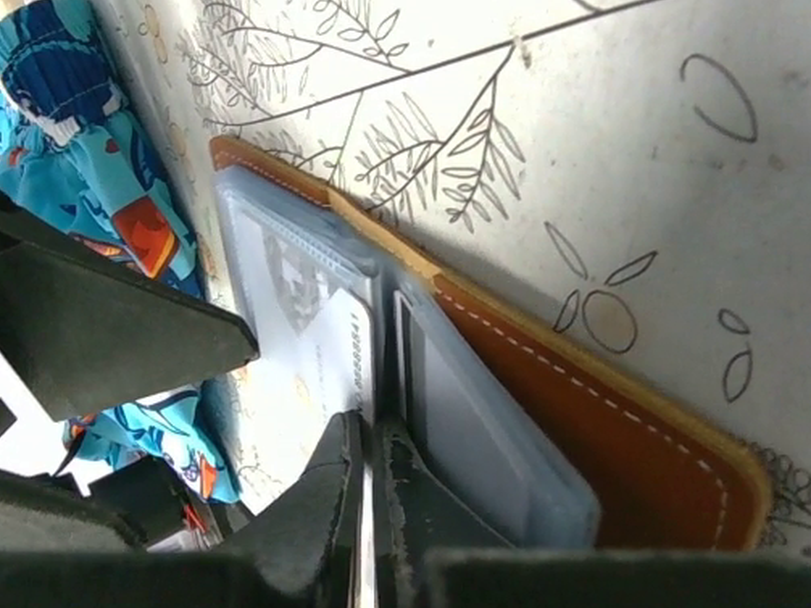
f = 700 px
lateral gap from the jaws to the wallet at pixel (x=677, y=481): Right: 1.6 inches.
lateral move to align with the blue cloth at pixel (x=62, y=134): Left: 4.1 inches.
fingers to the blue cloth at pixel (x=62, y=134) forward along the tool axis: 4.7 inches.
